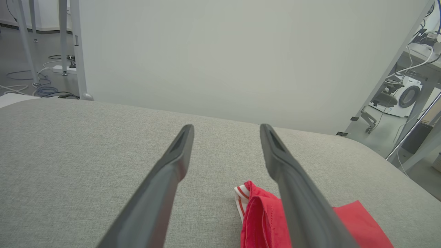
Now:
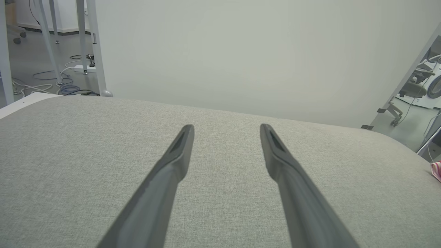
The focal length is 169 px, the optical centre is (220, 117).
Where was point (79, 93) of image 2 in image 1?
[57, 95]
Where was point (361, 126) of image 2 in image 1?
[337, 133]
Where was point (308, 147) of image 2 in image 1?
hidden
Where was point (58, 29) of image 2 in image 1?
[36, 27]
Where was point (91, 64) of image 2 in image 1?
[71, 65]
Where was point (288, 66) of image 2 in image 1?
[268, 75]
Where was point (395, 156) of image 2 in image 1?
[363, 161]
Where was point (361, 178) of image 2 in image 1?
[331, 181]
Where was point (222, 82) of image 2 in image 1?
[206, 88]
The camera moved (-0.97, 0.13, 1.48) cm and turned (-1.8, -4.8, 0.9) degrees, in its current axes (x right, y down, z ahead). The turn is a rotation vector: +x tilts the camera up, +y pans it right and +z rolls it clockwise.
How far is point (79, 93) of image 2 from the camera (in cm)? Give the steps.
Same point in image 1: (57, 95)
Lens distortion: too large to triangulate
Depth by eye ≈ 110.1 cm
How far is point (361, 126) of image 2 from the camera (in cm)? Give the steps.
Same point in image 1: (337, 133)
Lens distortion: small
Without the rotation = (337, 133) rotated by (1.8, 4.8, -0.9) degrees = (359, 126)
Disparity in x = 359 − 361 = -2 px, too small to triangulate
Depth by eye ≈ 78.1 cm
